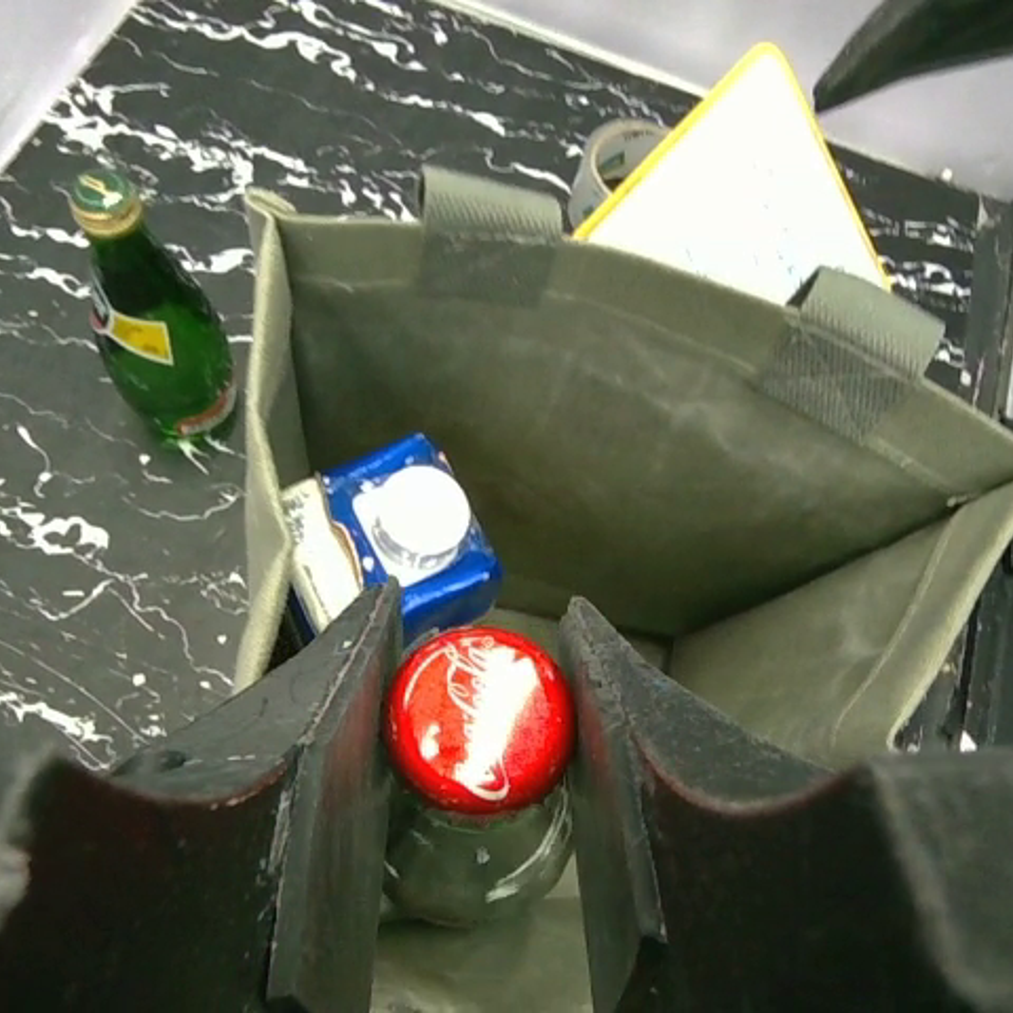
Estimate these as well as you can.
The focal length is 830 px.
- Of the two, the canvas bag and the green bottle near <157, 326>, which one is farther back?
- The green bottle sits farther back.
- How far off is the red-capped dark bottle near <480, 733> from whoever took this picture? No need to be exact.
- I'd say 9 centimetres.
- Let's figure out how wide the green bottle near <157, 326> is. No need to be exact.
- Looks like 6 centimetres.
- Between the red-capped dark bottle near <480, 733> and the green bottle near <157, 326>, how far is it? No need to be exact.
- Roughly 38 centimetres.
